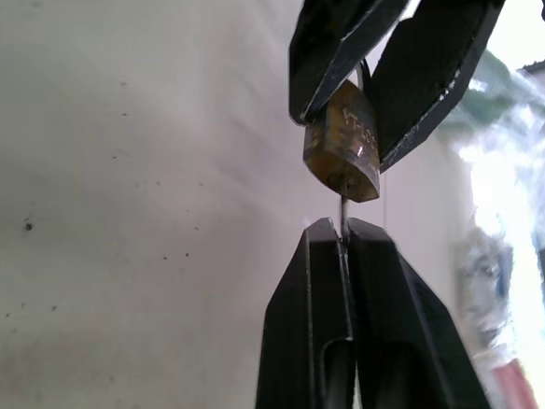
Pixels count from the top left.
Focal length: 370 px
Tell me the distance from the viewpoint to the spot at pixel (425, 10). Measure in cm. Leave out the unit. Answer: 9.9
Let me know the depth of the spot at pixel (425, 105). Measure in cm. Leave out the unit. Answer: 9.1
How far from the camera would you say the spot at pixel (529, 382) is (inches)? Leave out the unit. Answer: 13.3
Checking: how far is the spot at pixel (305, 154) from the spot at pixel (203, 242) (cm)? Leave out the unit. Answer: 6.5
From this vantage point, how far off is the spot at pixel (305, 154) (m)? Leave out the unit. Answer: 0.087
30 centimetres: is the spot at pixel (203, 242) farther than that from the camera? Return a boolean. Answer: false
